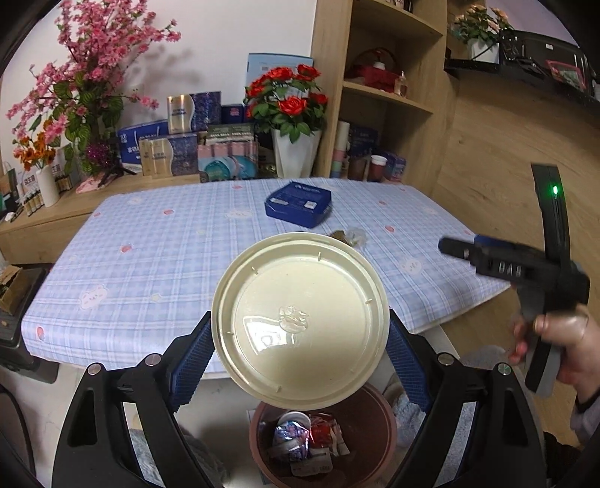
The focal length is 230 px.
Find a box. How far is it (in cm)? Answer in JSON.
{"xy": [299, 204], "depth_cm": 51.9}
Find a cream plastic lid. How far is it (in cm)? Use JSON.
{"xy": [300, 317], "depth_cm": 11.7}
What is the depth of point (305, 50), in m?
0.756
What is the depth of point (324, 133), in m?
0.743
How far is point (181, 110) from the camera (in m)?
0.681
